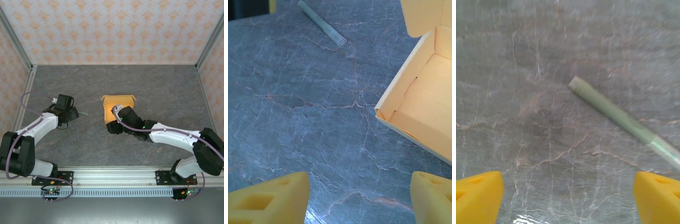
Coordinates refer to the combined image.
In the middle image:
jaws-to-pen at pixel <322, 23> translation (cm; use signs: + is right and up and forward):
(-5.4, 5.7, 24.0)
